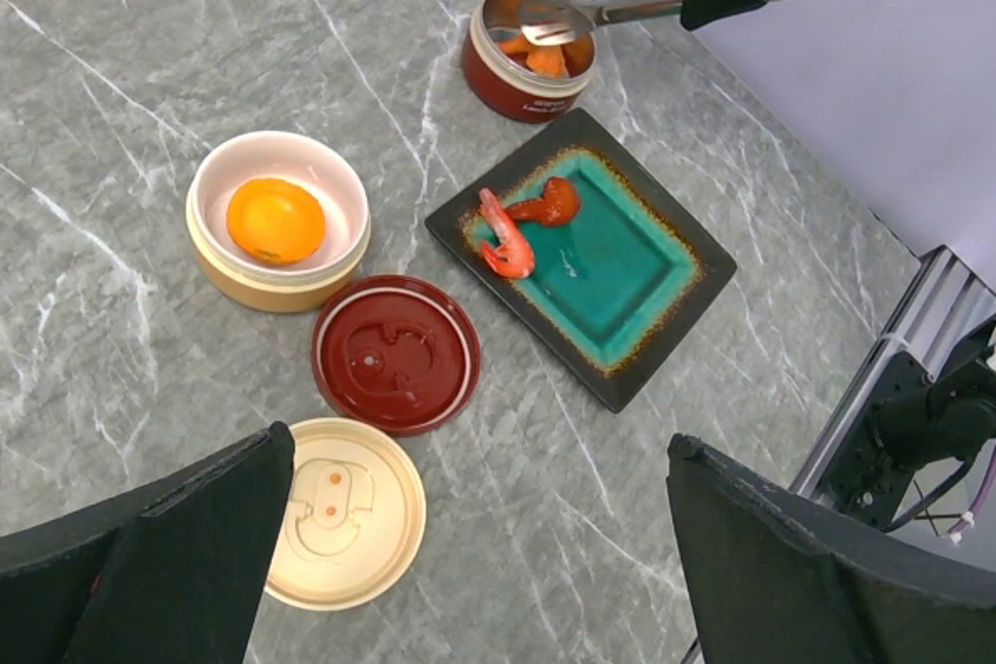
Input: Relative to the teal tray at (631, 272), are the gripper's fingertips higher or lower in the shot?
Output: lower
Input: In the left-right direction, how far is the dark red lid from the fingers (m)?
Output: 0.074 m to the left
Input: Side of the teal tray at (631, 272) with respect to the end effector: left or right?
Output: right
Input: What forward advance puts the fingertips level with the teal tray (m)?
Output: 0.341 m
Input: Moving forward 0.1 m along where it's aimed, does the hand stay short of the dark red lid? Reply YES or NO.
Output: YES
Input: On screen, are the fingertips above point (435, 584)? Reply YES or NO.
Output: YES
